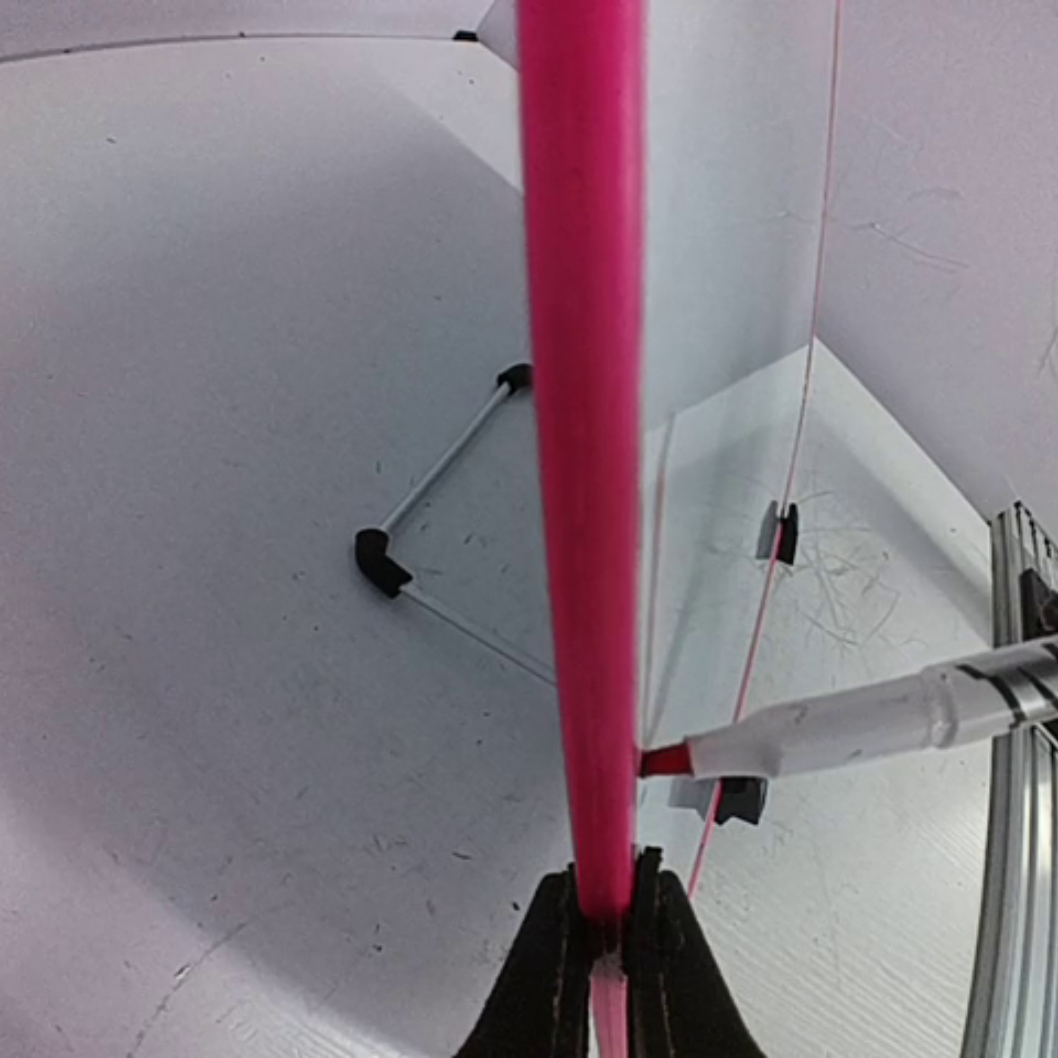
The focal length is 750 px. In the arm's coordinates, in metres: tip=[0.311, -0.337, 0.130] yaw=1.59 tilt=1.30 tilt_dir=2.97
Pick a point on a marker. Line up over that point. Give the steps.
Marker: at (970, 699)
Where the gripper would land: (618, 895)
Offset right in the image ≈ 0.010 m
Offset up in the image ≈ 0.008 m
Image right, in the arm's axes = (cos(yaw), sin(yaw)) = (cos(1.59), sin(1.59)) = (-0.019, 1.000)
Image up, in the arm's axes = (-sin(yaw), cos(yaw)) = (-1.000, -0.019)
Move = offset right * image right + offset up * image up = 0.010 * (-0.019, 1.000) + 0.008 * (-1.000, -0.019) = (-0.008, 0.010) m
Goal = tip + move = (0.311, -0.337) + (-0.008, 0.010) = (0.303, -0.327) m
Distance to move = sqrt((-0.008)^2 + 0.010^2) = 0.013 m
Already lined up (within 0.02 m)? 0.013 < 0.02, so yes
